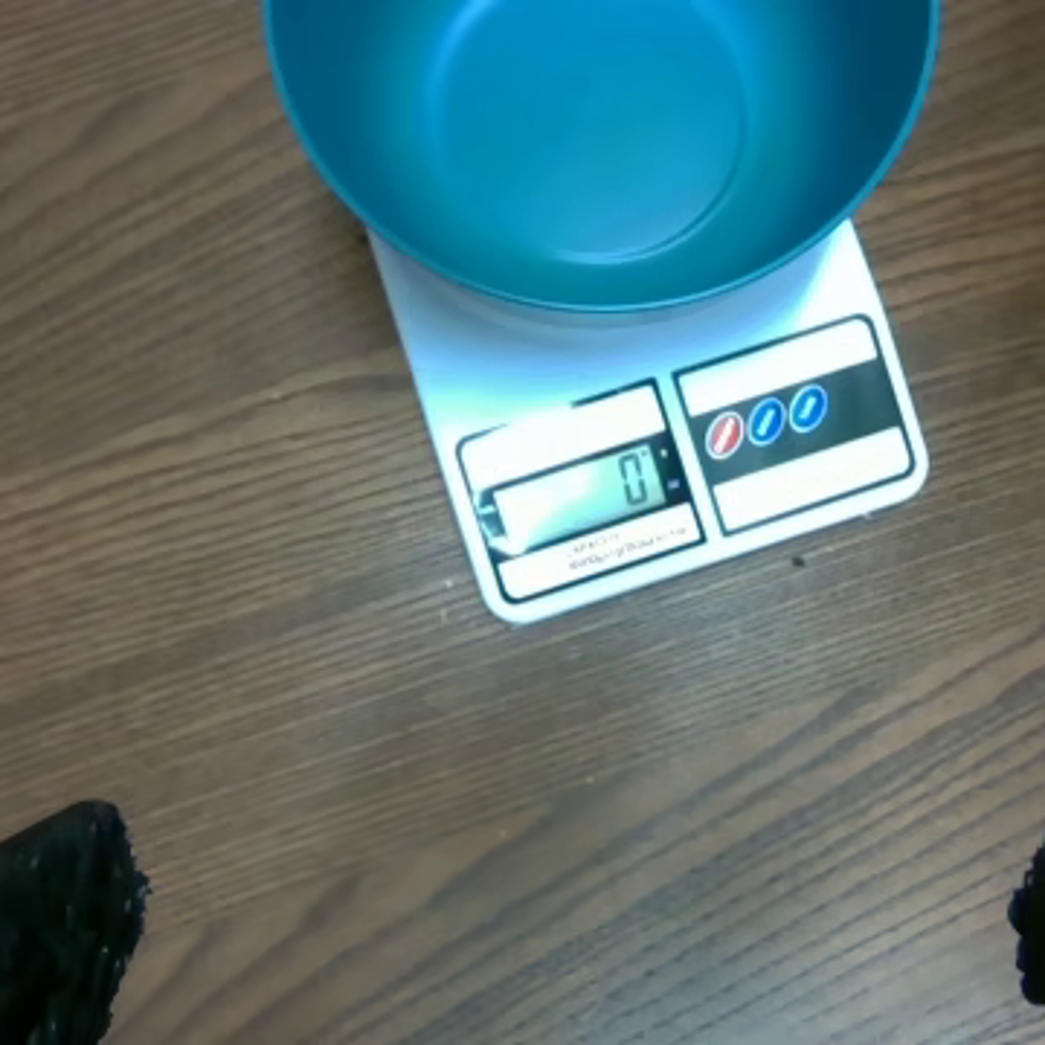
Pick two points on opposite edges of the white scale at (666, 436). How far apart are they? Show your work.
Actual size ≈ 15.1 cm
Edge pixels: (434, 436), (881, 300)
Size in pixels = √((881 - 434)² + (436 - 300)²) = 467 px
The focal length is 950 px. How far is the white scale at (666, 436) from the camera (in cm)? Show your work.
Depth = focal length × actual size / size in pixels = 950 × 15.1 / 467 = 30.7 cm
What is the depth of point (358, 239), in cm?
32.8
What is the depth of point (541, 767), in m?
0.311
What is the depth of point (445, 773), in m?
0.310
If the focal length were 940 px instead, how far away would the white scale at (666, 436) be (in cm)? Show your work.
Depth = focal length × actual size / size in pixels = 940 × 15.1 / 467 = 30.4 cm
